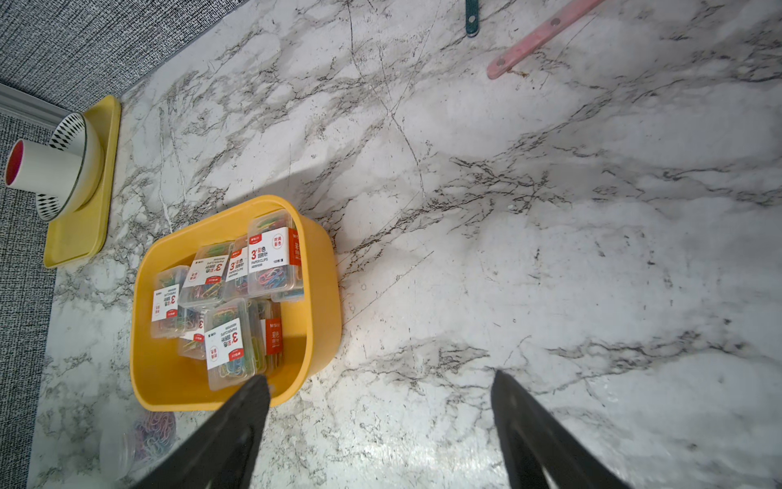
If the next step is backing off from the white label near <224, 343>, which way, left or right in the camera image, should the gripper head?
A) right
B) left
A) right
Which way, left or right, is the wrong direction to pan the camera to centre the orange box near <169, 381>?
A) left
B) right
B) right
